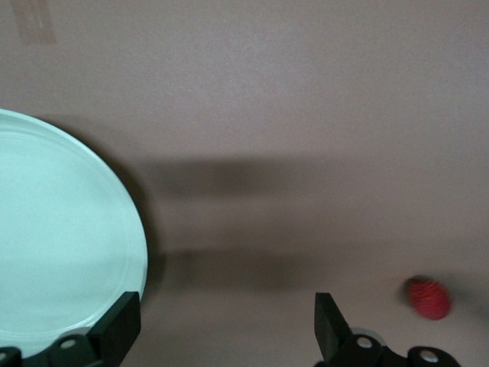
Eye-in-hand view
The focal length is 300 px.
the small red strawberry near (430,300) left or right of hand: right
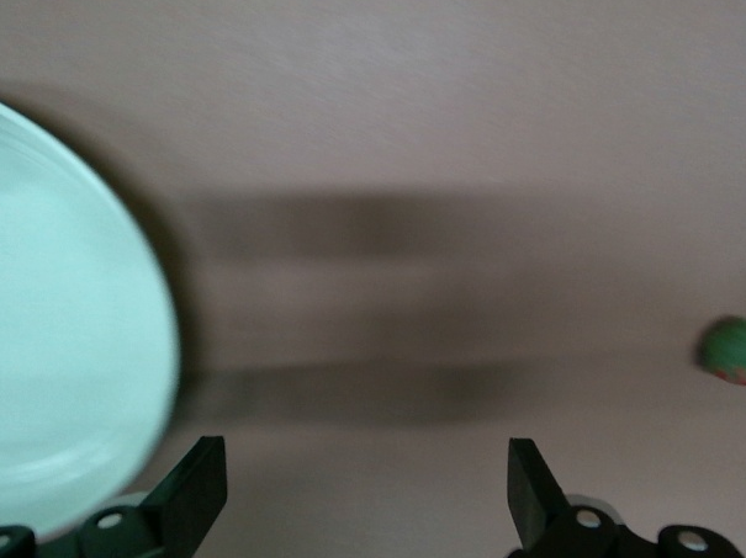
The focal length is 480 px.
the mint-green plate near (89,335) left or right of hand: left
